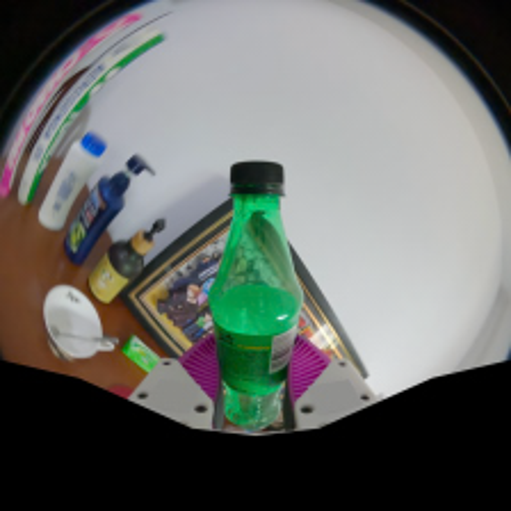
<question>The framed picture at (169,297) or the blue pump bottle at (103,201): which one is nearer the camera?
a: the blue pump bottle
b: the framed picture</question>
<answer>a</answer>
